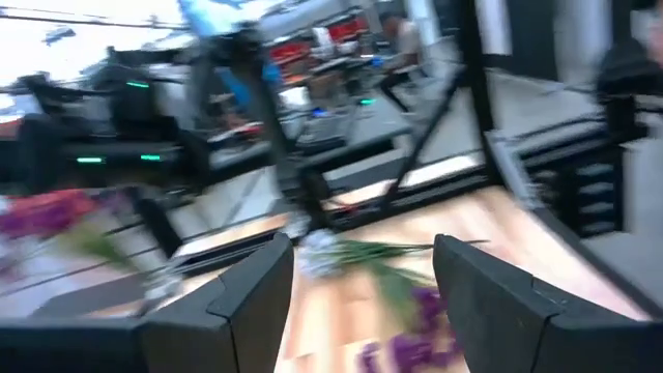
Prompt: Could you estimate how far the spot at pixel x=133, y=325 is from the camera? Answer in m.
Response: 0.035 meters.

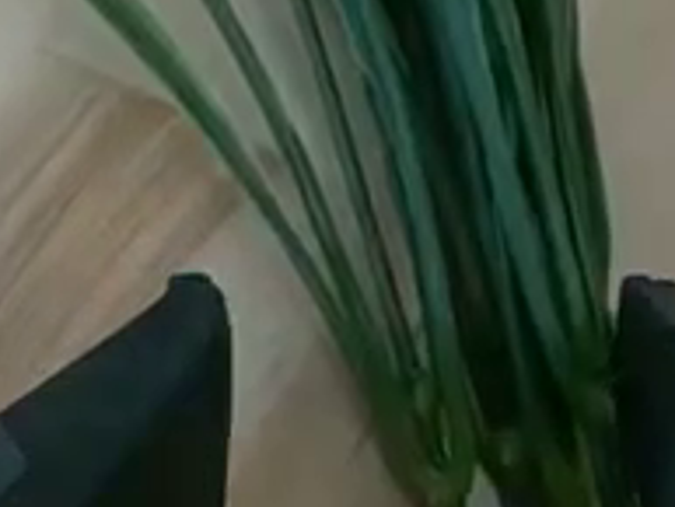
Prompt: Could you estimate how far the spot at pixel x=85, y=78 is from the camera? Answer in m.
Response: 0.128 meters.

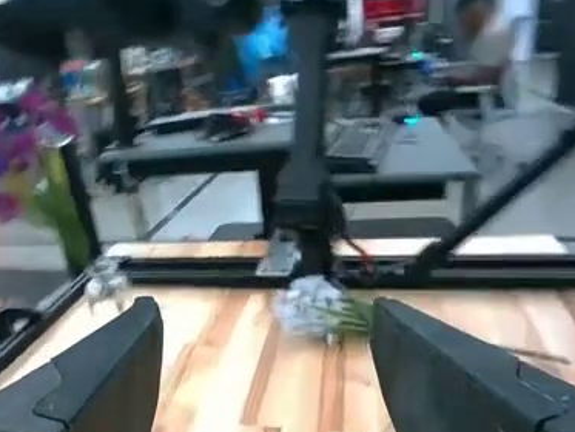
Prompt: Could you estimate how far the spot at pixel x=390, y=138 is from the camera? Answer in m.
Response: 1.332 meters.

